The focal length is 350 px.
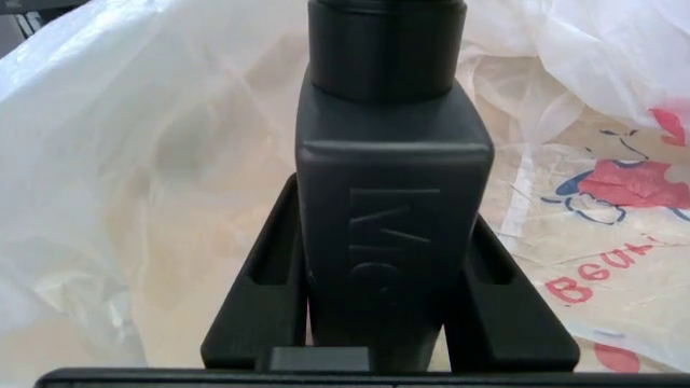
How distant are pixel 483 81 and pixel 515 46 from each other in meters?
0.039

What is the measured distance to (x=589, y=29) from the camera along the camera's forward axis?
181mm

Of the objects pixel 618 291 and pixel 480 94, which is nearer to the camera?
pixel 618 291

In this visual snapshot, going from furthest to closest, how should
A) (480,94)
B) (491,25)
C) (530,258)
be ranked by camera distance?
1. (480,94)
2. (491,25)
3. (530,258)

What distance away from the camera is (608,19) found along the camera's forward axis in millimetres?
177

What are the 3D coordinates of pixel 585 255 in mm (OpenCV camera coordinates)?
(109, 28, 158)

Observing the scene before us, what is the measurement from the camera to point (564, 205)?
183mm

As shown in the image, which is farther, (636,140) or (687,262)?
(636,140)

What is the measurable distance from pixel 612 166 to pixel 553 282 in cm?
8.9

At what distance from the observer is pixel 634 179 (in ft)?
0.603

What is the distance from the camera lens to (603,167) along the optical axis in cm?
19.3

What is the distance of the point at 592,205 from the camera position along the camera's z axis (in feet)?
0.588

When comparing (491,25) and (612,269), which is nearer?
(612,269)

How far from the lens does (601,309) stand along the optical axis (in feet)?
0.452

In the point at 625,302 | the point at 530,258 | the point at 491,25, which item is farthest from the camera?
the point at 491,25

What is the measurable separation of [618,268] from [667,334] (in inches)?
1.16

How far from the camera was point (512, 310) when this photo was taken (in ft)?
0.240

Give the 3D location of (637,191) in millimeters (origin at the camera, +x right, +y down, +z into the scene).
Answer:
(151, -2, 179)

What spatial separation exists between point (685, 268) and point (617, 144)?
77 millimetres

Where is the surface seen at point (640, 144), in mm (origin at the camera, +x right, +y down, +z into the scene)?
(160, -27, 187)

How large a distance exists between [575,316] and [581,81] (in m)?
0.126

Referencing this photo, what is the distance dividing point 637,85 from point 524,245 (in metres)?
0.105

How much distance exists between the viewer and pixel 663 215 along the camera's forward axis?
167 mm
